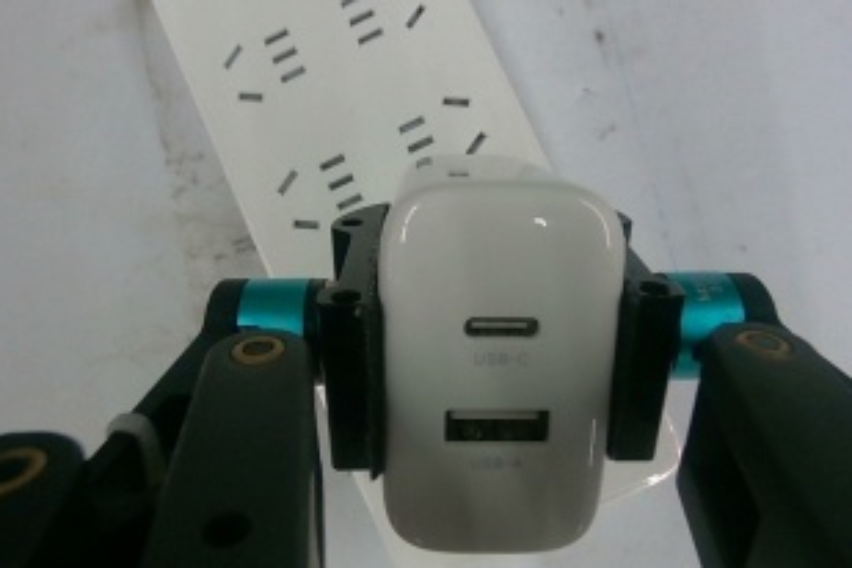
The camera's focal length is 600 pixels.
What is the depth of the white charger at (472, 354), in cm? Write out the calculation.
Physical span ≈ 3.4 cm
Endpoints: (387, 354), (613, 354)
Span in pixels = 613 - 387 = 226 px
Distance = focal length * physical span / span in pixels = 600 * 3.4 / 226 = 9.0 cm
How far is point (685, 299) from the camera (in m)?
0.086
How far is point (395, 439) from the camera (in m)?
0.093
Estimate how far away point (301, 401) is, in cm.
6.8
